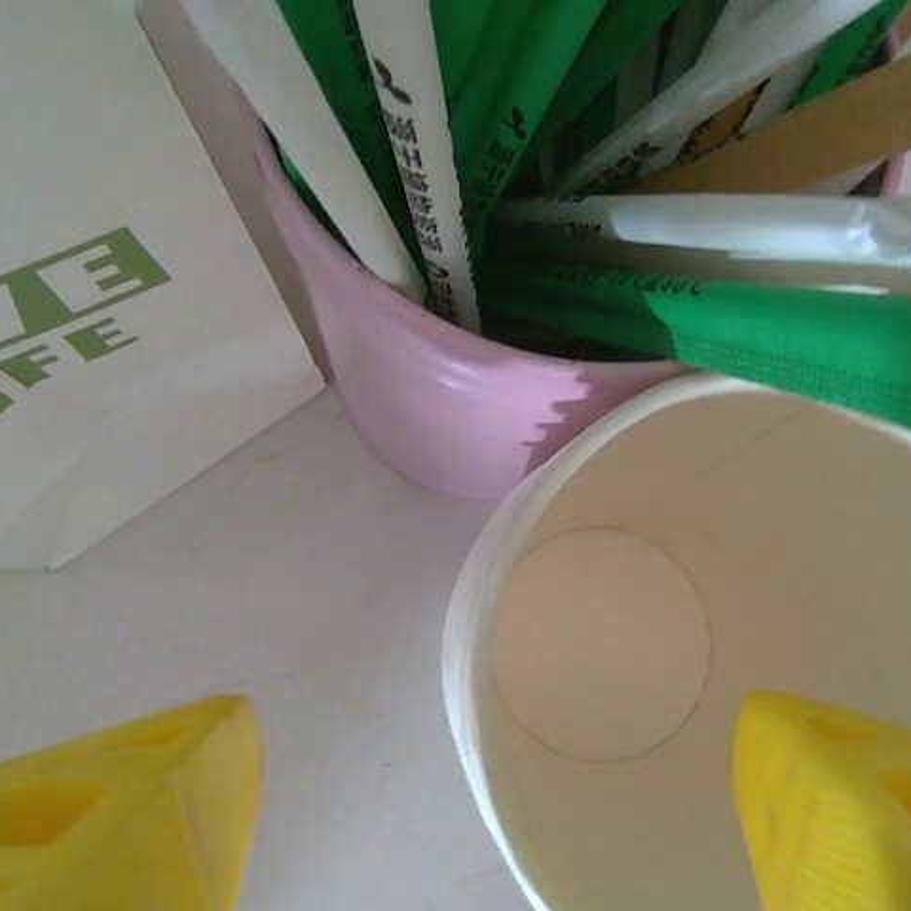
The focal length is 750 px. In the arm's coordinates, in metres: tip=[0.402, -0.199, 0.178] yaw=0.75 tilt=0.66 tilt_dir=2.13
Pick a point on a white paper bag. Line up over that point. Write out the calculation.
White paper bag: pixel (88, 336)
Where the gripper would land: (487, 722)
Gap right in the image ≈ -0.073 m
Gap up in the image ≈ 0.068 m
Image right, in the arm's axes = (cos(yaw), sin(yaw)) = (cos(0.75), sin(0.75)) = (0.732, 0.682)
Image up, in the arm's axes = (-sin(yaw), cos(yaw)) = (-0.682, 0.732)
Move = gap right * image right + gap up * image up = -0.073 * (0.732, 0.682) + 0.068 * (-0.682, 0.732) = (-0.100, 0.000) m
Goal = tip + move = (0.402, -0.199) + (-0.100, 0.000) = (0.302, -0.199) m
Distance to move = sqrt((-0.100)^2 + 0.000^2) = 0.100 m
Lined up before the move (within 0.02 m)? 0.100 >= 0.02, so no
